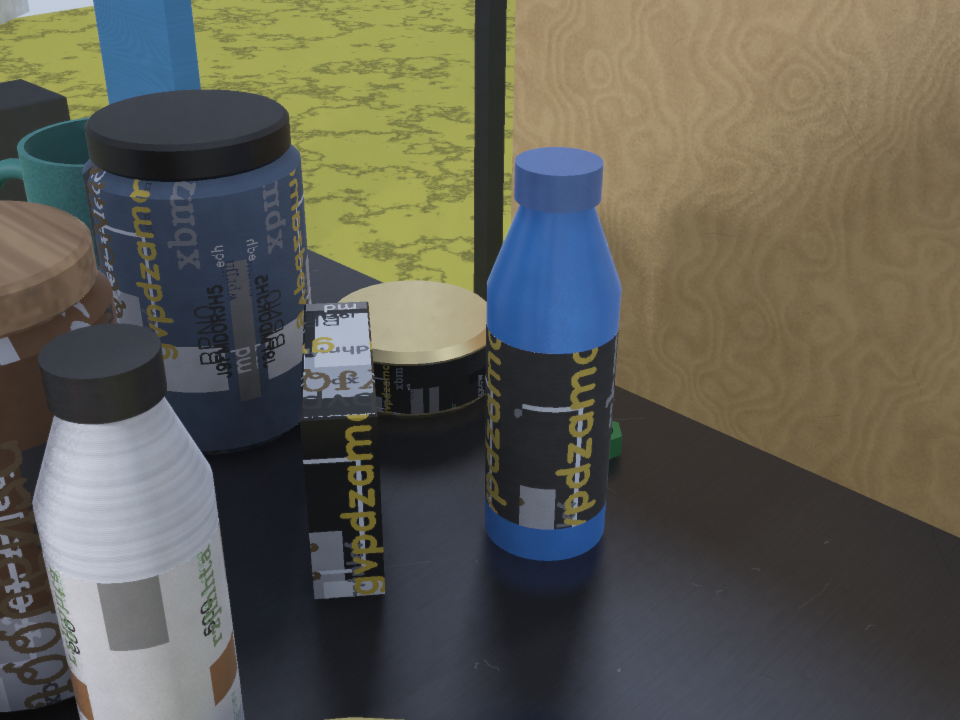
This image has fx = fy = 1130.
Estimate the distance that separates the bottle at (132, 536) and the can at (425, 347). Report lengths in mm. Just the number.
237
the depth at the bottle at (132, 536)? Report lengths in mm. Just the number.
288
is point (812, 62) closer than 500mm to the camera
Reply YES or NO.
NO
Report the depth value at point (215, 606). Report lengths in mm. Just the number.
318
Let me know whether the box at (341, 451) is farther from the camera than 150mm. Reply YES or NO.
YES
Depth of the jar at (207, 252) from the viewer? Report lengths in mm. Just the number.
445
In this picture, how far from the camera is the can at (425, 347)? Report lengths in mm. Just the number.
510
